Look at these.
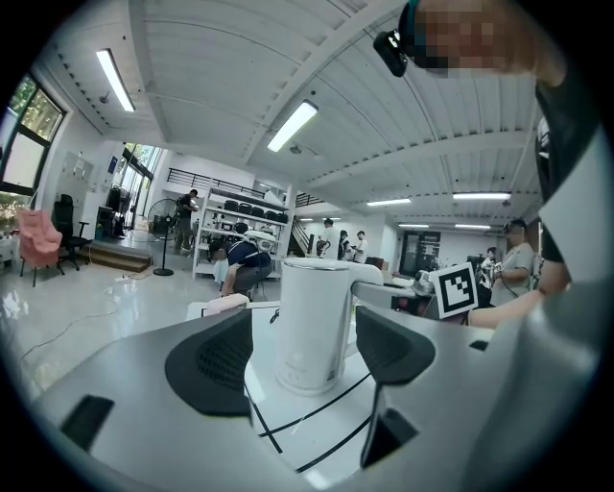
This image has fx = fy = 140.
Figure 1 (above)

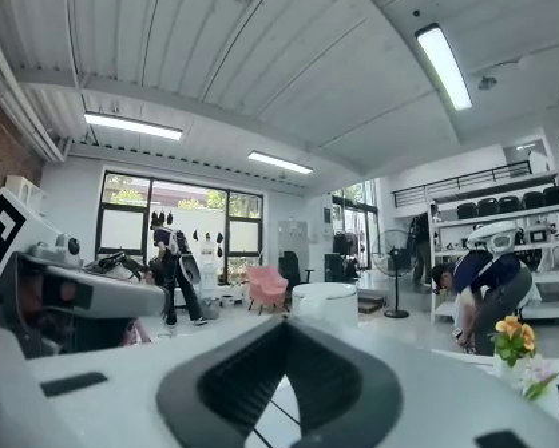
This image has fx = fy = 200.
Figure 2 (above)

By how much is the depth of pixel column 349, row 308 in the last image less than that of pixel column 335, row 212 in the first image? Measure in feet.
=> 16.0 ft
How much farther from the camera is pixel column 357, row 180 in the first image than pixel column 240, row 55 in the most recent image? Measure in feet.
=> 5.8 ft
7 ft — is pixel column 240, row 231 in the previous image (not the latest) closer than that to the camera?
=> no
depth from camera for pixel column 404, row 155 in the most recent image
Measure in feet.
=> 10.4 ft
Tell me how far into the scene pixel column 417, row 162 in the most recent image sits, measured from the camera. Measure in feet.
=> 9.8 ft
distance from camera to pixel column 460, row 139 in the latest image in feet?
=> 7.6 ft
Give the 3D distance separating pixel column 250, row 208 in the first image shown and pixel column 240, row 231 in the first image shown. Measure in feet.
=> 1.7 ft
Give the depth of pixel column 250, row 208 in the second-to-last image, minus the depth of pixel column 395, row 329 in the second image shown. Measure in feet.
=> 2.1 ft
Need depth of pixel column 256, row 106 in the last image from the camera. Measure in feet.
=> 7.4 ft
